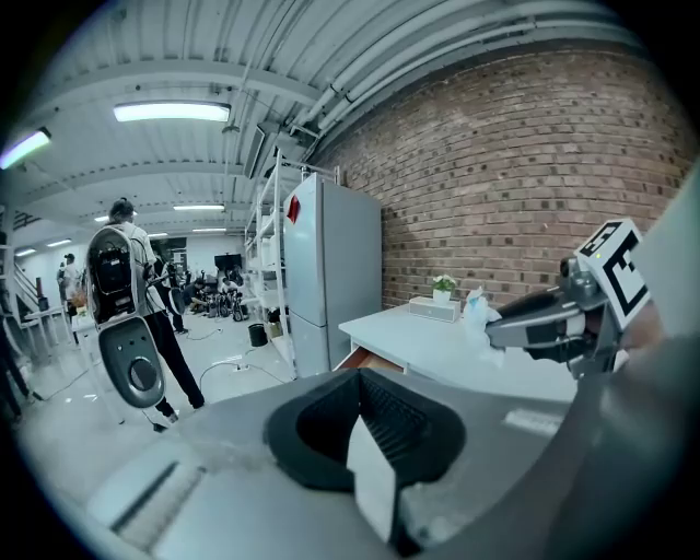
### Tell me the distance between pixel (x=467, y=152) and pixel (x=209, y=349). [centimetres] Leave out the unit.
317.6

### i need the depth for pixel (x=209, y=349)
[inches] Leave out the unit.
66.0

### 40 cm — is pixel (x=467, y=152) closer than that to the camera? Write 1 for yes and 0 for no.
0

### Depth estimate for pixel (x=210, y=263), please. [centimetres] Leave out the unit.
374.7

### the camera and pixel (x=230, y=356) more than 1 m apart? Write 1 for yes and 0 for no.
1

